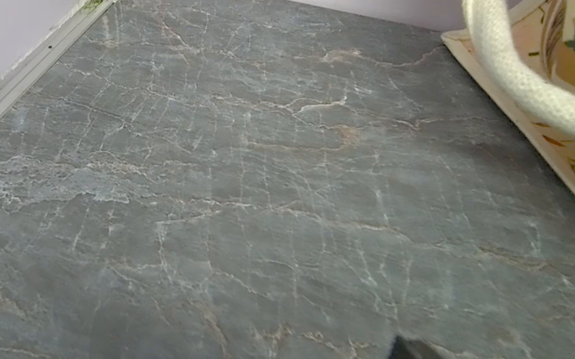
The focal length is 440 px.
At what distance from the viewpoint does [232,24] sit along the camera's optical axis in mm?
379

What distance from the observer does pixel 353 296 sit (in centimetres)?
23.9

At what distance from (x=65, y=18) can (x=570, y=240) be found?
1.370 feet

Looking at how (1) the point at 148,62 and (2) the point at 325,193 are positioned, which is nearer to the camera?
(2) the point at 325,193

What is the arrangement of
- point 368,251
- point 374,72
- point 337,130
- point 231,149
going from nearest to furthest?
1. point 368,251
2. point 231,149
3. point 337,130
4. point 374,72

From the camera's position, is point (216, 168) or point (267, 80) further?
point (267, 80)

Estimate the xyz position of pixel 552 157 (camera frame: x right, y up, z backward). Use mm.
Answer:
(152, 16, -324)

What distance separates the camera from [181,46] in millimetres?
346

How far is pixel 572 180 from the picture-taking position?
1.022 ft

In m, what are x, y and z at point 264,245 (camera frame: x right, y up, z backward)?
(-0.014, -0.031, -0.245)

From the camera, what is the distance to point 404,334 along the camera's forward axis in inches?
9.16

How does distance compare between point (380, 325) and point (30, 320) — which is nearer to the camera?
point (30, 320)

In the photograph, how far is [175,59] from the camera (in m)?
0.33

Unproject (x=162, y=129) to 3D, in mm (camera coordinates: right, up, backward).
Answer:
(-82, 31, -283)

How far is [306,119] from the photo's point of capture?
316 millimetres

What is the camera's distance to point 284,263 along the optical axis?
0.24 m

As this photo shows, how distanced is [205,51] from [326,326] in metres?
0.21

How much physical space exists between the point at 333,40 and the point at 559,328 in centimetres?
23.0

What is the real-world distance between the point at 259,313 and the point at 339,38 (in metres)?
0.24

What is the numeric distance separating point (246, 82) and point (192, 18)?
9.5 cm

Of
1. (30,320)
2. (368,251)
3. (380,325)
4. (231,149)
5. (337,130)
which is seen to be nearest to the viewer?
(30,320)

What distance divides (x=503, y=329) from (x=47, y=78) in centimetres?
30.2

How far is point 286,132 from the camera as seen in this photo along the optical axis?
0.994ft
